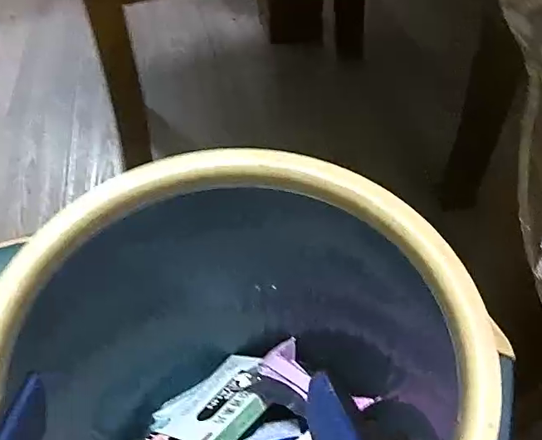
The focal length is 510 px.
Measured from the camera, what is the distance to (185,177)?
288mm

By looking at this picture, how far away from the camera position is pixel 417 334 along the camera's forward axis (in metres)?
0.275

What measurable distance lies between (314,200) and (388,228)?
47 mm

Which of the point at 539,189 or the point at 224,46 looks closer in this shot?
the point at 539,189

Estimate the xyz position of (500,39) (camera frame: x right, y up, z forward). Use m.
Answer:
(0.211, 0.162, 0.407)

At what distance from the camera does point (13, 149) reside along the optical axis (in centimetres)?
69.2

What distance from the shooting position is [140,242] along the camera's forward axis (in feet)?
0.993

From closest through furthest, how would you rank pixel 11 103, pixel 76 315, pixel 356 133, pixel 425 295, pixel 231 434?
pixel 425 295, pixel 76 315, pixel 231 434, pixel 356 133, pixel 11 103

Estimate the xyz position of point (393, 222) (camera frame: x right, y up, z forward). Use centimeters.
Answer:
(6.5, -0.1, 26.5)

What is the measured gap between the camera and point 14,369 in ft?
0.758

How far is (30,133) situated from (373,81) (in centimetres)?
53.4

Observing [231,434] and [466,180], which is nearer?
[231,434]

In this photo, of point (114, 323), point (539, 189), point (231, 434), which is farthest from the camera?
point (231, 434)

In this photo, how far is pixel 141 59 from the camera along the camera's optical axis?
81.7 centimetres

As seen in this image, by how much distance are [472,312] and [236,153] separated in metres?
0.157

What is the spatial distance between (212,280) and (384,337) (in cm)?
12.6

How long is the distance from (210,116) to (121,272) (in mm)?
446

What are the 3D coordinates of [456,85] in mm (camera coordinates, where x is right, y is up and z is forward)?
(302, 214, 762)

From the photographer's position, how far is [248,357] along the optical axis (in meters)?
0.437

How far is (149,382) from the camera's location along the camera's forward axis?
1.323 ft

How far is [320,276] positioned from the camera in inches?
13.18

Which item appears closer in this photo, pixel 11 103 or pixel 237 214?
pixel 237 214

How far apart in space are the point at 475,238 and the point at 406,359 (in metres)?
0.340
